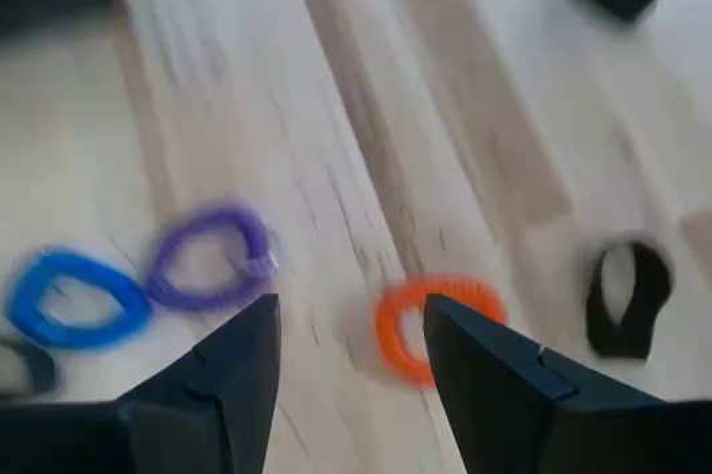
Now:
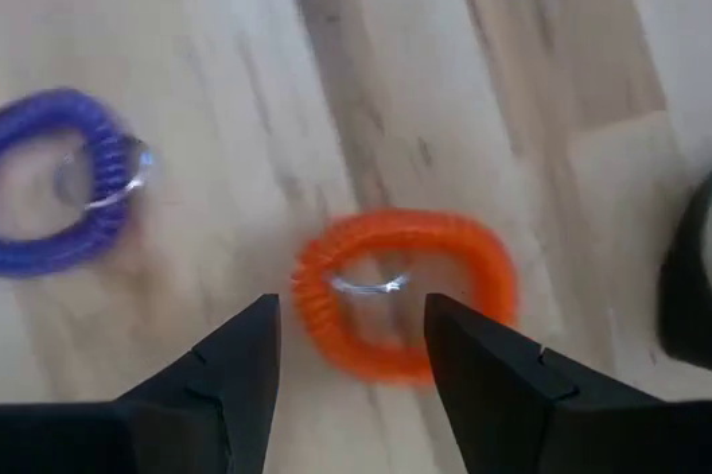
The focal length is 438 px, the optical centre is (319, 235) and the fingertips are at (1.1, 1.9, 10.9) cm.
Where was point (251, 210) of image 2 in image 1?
[342, 278]
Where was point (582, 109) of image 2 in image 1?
[527, 212]
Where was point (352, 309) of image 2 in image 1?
[406, 338]
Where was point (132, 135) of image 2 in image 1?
[268, 229]
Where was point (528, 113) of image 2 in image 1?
[498, 215]
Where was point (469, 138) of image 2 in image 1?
[466, 230]
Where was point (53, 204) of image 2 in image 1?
[220, 271]
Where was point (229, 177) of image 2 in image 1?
[328, 258]
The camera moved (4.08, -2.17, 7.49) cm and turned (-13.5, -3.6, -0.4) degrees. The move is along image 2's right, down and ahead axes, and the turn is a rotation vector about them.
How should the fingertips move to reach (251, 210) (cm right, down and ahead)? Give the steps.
Same point in image 1: (342, 278)
Lens distortion: small
Corrected for the turn = (342, 278) rotated by (13.5, 3.6, 0.4) degrees = (370, 174)
Shift in x = 370 - 251 = 119 px
Pixels from centre = 370 - 319 = 51 px
Depth = (focal length · move right - pixels from centre · move ahead) / shift = (438 · 4.08 - 51 · 7.49) / 119 = (1787.04 - 381.99) / 119 = 1405.05 / 119 = 11.8 cm
Right of the camera = (x - centre x) · depth / focal length = (251 - 319) · 11.8 / 438 = -1.8 cm
Down from the camera = (y - centre y) · depth / focal length = (210 - 235) · 11.8 / 438 = -0.7 cm
From the fingertips = (right, down, depth) - fingertips = (-1.8, -0.7, 11.8) - (1.1, 1.9, 10.9) = (-2.9, -2.6, 0.9) cm
Between the fingers? no
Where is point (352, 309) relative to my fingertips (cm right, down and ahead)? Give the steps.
Same point in image 1: (406, 338)
Lens distortion: small
Corrected for the turn = (406, 338) rotated by (13.5, 3.6, 0.4) degrees = (432, 234)
Shift in x = 432 - 352 = 80 px
Pixels from centre = 432 - 319 = 113 px
Depth = (focal length · move right - pixels from centre · move ahead) / shift = (438 · 4.08 - 113 · 7.49) / 80 = (1787.04 - 846.37) / 80 = 940.67 / 80 = 11.8 cm
Right of the camera = (x - centre x) · depth / focal length = (352 - 319) · 11.8 / 438 = 0.9 cm
Down from the camera = (y - centre y) · depth / focal length = (309 - 235) · 11.8 / 438 = 2.0 cm
From the fingertips = (right, down, depth) - fingertips = (0.9, 2.0, 11.8) - (1.1, 1.9, 10.9) = (-0.2, 0.1, 0.9) cm
Between the fingers? maybe
